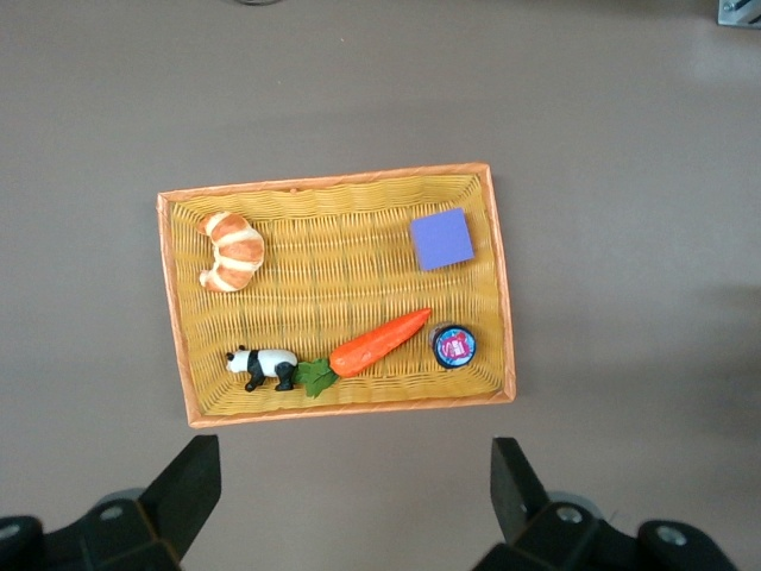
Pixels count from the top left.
**Question:** Is a finger opening of 170 mm wide enough for the basket at x=339, y=274?
[A] No
[B] Yes
**Answer:** A

**Question:** Should the croissant go left or right if it is to be horizontally centred in this photo?
[A] right
[B] left
**Answer:** A

**Question:** Hey, how would you shift the basket at x=339, y=274 so it ends up where the croissant at x=239, y=244 is? Use the camera's left/right, up/down and forward/back.
[A] left: 115 mm / down: 34 mm / back: 48 mm
[B] left: 115 mm / up: 34 mm / back: 48 mm
[C] right: 115 mm / up: 34 mm / back: 48 mm
[D] right: 115 mm / down: 34 mm / back: 48 mm
**Answer:** B

